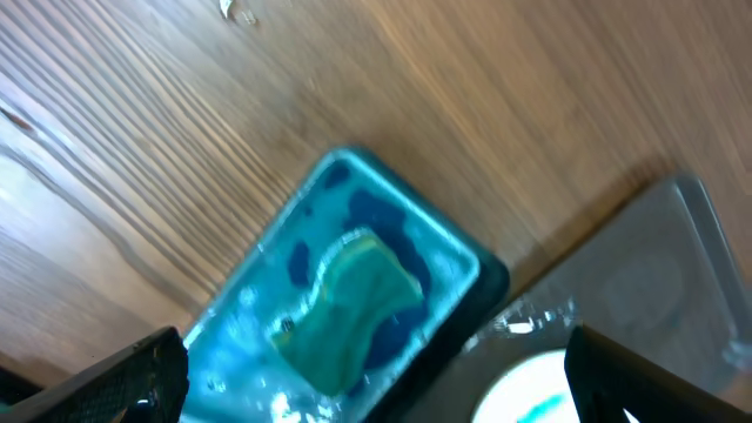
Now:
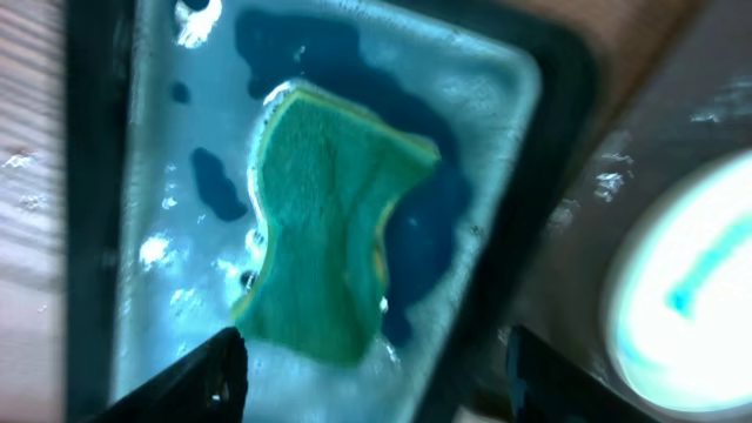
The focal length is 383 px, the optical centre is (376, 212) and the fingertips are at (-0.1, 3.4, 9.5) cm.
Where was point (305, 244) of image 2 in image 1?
[344, 318]
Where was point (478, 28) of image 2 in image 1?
[461, 239]
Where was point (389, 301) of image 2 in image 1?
[364, 365]
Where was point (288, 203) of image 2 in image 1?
[346, 294]
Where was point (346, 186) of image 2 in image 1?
[376, 296]
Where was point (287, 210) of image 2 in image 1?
[343, 297]
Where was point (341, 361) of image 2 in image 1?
[325, 394]
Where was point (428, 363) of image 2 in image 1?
[363, 415]
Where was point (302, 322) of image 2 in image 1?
[318, 361]
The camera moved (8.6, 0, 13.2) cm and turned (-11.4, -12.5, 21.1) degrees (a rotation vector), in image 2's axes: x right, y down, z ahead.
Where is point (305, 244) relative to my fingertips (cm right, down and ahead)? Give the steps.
Match in image 1: (344, 318)
Lens distortion: small
Without the rotation = (344, 318) rotated by (11.4, 12.5, -21.1) degrees = (452, 231)
Shift in x = 452 - 305 = 147 px
Pixels from centre = 452 - 376 = 76 px
Depth = (focal length * move right - pixels from centre * move ahead) / shift = (383 * 8.6 - 76 * 13.2) / 147 = (3293.8 - 1003.2) / 147 = 2290.6 / 147 = 15.6 cm
Right of the camera = (x - centre x) * depth / focal length = (305 - 376) * 15.6 / 383 = -2.9 cm
Down from the camera = (y - centre y) * depth / focal length = (244 - 212) * 15.6 / 383 = 1.3 cm
From the fingertips = (right, down, depth) - fingertips = (-2.9, 1.3, 15.6) - (-0.1, 3.4, 9.5) = (-2.8, -2.1, 6.1) cm
If I closed now, would that point be between the fingertips? no
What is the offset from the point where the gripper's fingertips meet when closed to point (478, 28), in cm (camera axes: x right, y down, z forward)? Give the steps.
Match in image 1: (461, 239)
Lens distortion: small
Without the rotation = (461, 239) rotated by (11.4, 12.5, -21.1) degrees = (545, 111)
Shift in y = 111 - 28 = 83 px
Pixels from centre = 111 - 212 = -101 px
Depth = (focal length * move down - pixels from centre * move ahead) / shift = (383 * 0 - (-101) * 13.2) / 83 = (0 - (-1333.2)) / 83 = 1333.2 / 83 = 16.1 cm
Right of the camera = (x - centre x) * depth / focal length = (478 - 376) * 16.1 / 383 = 4.3 cm
Down from the camera = (y - centre y) * depth / focal length = (28 - 212) * 16.1 / 383 = -7.7 cm
From the fingertips = (right, down, depth) - fingertips = (4.3, -7.7, 16.1) - (-0.1, 3.4, 9.5) = (4.4, -11.1, 6.6) cm
If I closed now, would that point be between the fingertips? no
